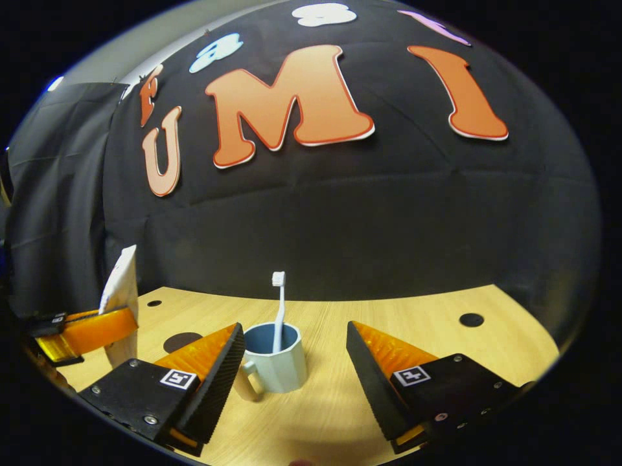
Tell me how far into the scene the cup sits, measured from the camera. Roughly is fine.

18 cm.

